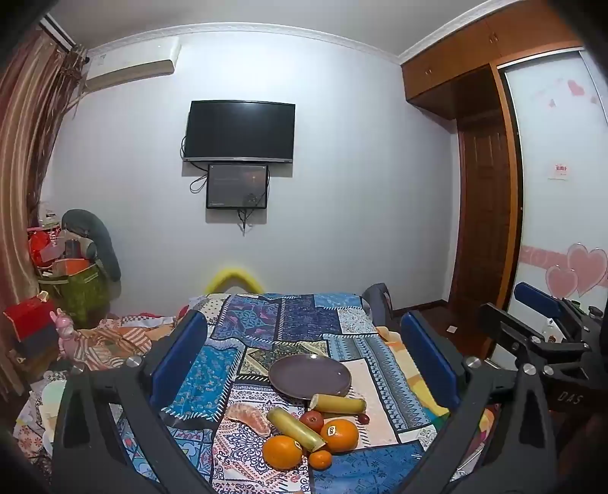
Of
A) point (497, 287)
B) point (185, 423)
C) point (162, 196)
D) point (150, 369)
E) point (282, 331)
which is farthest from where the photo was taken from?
point (497, 287)

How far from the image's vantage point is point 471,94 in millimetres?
1232

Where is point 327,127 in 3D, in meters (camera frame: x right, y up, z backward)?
(0.173, 0.877, -1.577)

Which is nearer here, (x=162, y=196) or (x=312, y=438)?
(x=312, y=438)

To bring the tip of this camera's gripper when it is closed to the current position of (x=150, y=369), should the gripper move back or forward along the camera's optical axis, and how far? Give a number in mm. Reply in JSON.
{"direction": "back", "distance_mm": 69}

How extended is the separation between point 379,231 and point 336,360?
1428 millimetres

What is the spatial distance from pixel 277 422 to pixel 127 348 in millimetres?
769

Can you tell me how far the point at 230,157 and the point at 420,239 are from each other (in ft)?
5.670

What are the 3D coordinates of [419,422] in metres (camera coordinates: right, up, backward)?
(0.234, -0.360, -0.330)

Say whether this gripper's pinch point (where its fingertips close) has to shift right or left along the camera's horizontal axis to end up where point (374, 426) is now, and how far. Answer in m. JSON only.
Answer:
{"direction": "right", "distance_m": 0.137}

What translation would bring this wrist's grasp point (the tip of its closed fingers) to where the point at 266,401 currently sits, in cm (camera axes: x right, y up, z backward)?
(-7.9, -29.4, -27.7)

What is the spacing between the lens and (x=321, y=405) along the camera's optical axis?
366mm

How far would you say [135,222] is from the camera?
4.272 feet

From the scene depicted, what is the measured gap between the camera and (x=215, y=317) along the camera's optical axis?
0.707 m

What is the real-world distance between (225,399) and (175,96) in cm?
179.1

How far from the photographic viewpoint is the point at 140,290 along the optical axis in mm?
1369

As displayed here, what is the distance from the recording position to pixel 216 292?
1519 millimetres

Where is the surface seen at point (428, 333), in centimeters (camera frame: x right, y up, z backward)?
(5.3, -3.7, -8.4)

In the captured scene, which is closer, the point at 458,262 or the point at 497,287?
the point at 497,287

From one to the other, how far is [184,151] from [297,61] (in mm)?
1114

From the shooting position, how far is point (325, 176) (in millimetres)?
1630

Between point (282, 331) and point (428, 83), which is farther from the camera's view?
point (428, 83)

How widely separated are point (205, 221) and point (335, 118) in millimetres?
1205

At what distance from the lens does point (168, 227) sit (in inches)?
54.40

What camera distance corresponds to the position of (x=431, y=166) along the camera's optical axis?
1900 millimetres

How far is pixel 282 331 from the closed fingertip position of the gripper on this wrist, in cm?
64.9

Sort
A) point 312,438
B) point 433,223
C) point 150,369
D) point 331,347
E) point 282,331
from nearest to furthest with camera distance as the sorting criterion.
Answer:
point 150,369 → point 312,438 → point 331,347 → point 282,331 → point 433,223
